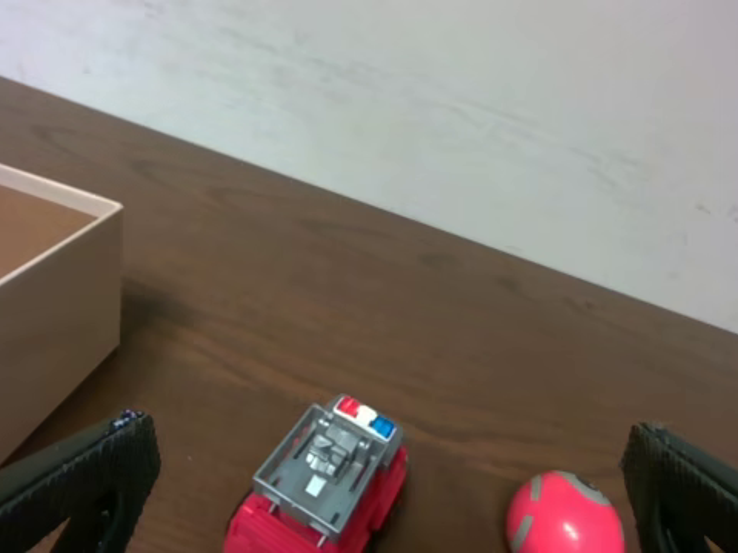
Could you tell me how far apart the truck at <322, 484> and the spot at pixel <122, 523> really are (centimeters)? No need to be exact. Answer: 12
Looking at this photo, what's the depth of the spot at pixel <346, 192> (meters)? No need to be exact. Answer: 0.62
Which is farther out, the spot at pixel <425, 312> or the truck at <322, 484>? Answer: spot at pixel <425, 312>
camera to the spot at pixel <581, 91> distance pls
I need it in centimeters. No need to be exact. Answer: 51
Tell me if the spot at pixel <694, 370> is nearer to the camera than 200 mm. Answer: no
